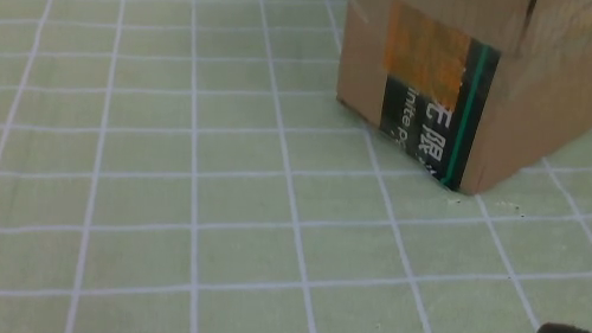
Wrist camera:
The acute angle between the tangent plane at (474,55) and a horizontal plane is 86 deg.
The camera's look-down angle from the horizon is 37 deg.
